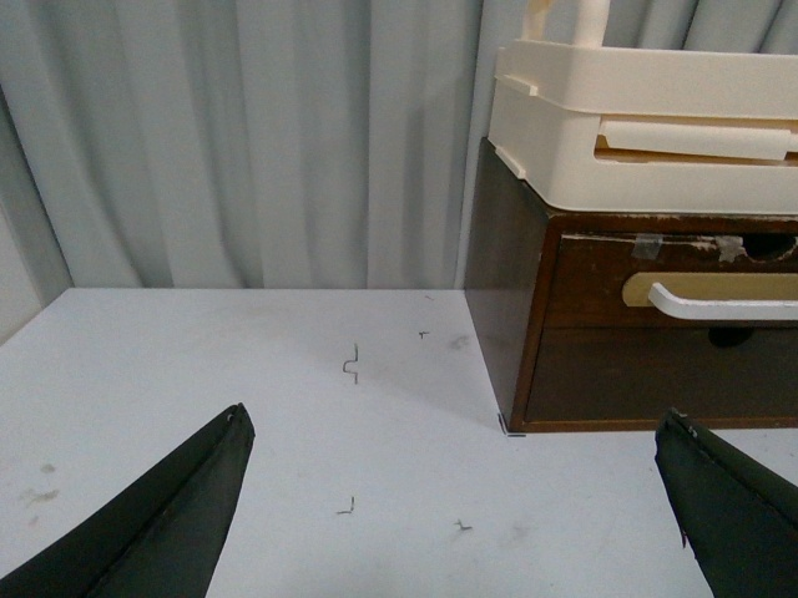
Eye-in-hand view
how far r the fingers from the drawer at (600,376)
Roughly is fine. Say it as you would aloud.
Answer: thirty-five centimetres
